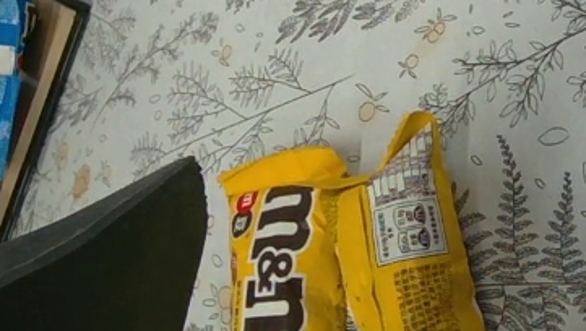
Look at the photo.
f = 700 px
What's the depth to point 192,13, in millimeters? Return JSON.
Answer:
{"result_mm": 385}
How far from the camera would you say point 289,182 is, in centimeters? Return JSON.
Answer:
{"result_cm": 27.8}
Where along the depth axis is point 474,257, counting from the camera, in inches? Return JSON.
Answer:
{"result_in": 8.9}
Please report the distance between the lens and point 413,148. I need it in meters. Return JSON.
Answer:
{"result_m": 0.221}
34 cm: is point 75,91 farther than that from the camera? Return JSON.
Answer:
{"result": true}
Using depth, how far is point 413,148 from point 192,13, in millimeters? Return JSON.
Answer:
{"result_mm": 204}
